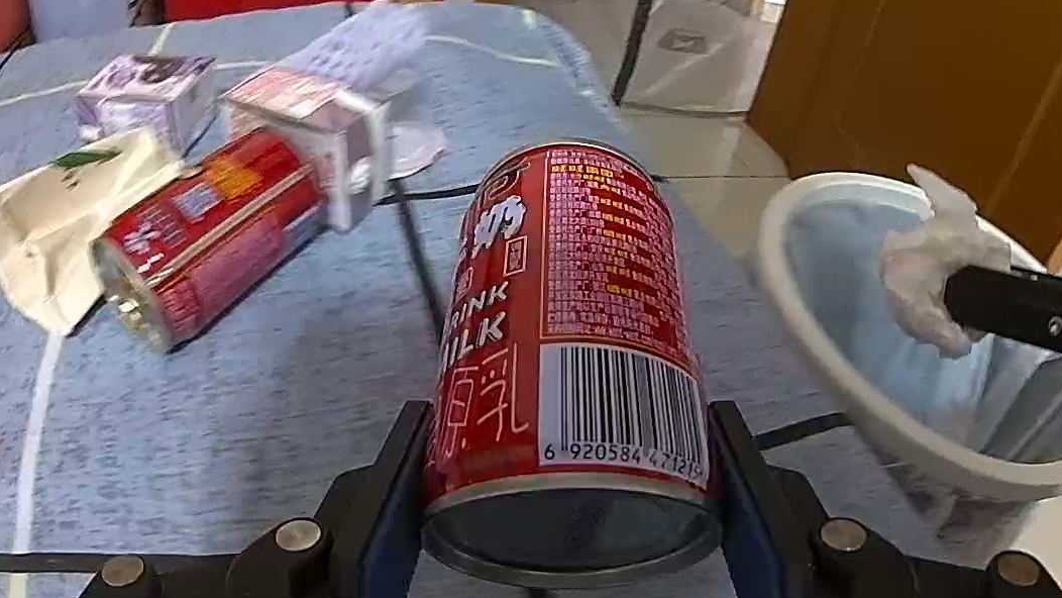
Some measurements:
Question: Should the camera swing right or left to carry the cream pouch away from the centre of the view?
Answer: right

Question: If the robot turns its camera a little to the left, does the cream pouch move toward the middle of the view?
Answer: yes

